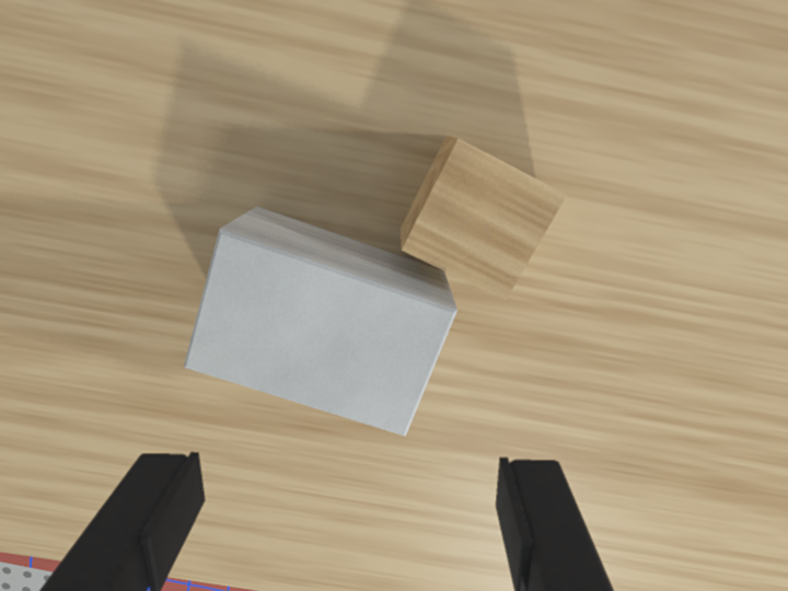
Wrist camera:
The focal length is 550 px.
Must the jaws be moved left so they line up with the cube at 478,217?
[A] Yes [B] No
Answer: [B] No
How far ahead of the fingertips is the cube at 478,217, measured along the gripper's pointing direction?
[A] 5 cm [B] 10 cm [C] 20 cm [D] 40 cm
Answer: [B] 10 cm
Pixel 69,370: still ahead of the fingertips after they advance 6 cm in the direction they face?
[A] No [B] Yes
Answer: [B] Yes
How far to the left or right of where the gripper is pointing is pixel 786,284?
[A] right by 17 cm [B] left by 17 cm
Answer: [A] right by 17 cm
